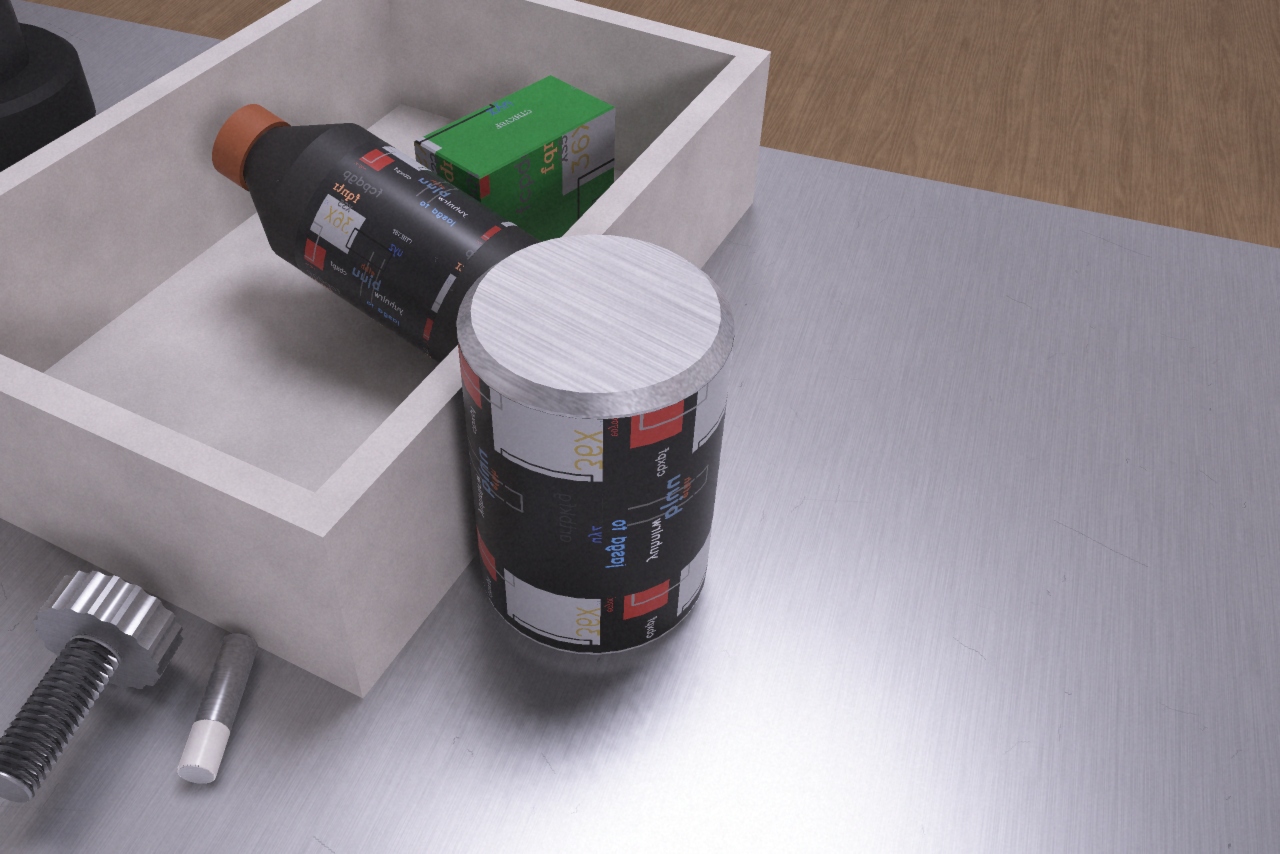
Which of these is closer to the viewer: point 642,129 or the battery at 218,709?
Answer: the battery at 218,709
Is the bolt at 92,654 or is point 984,245 the farther one from the camera?
Answer: point 984,245
Give me the depth of point 72,217.
Answer: 424 millimeters
Quick check: how far is the bottle at 366,221 from the bolt at 92,654?
Answer: 166 millimeters
Roughly how far is the can at 594,436 from point 409,168 in the actual scene?
Answer: 174 millimeters
how far the battery at 218,709 from point 72,217
Answer: 203 millimeters
Find the depth of point 464,242.
Answer: 400 millimeters
